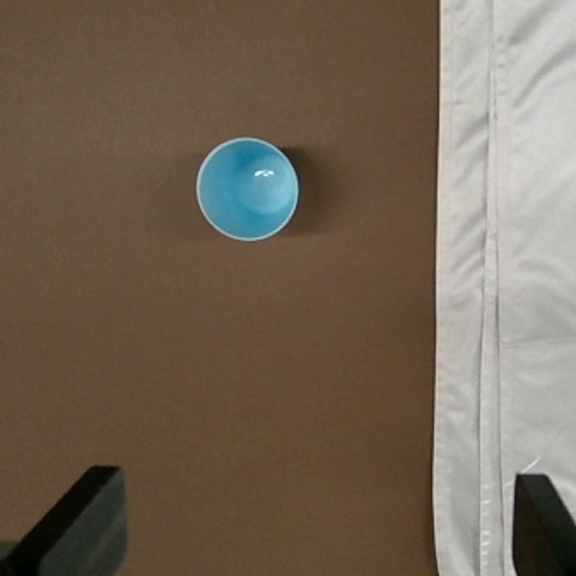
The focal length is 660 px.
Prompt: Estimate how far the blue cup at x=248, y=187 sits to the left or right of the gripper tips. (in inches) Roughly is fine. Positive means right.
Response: -4

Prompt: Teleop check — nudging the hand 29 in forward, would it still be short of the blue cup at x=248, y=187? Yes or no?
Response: No

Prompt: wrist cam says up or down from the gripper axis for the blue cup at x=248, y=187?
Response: up

